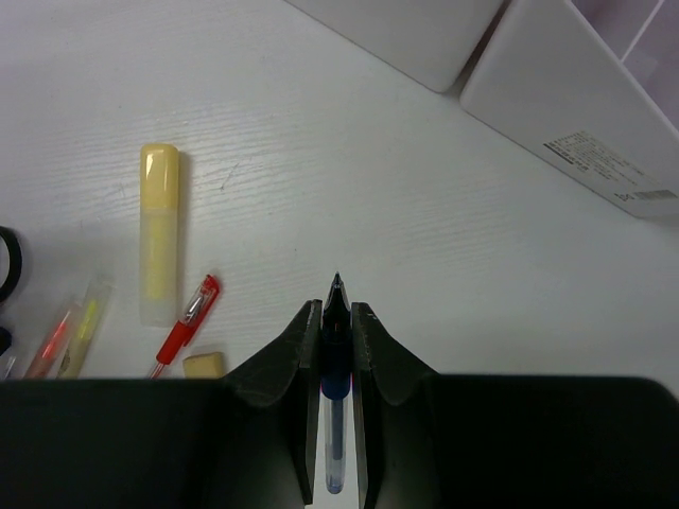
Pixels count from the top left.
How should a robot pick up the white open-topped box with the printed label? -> Grip a side wall, keep it level
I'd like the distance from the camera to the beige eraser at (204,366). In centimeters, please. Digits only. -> 26.6
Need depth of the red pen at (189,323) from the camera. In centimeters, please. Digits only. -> 27.0
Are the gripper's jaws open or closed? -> The gripper's jaws are nearly closed.
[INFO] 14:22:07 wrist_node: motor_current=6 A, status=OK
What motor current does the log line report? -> The log line reports a motor current of 6 A.
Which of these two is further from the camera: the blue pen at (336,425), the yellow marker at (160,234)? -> yellow marker
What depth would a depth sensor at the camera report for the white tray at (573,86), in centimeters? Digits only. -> 18.0
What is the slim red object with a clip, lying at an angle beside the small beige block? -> It is a red pen.
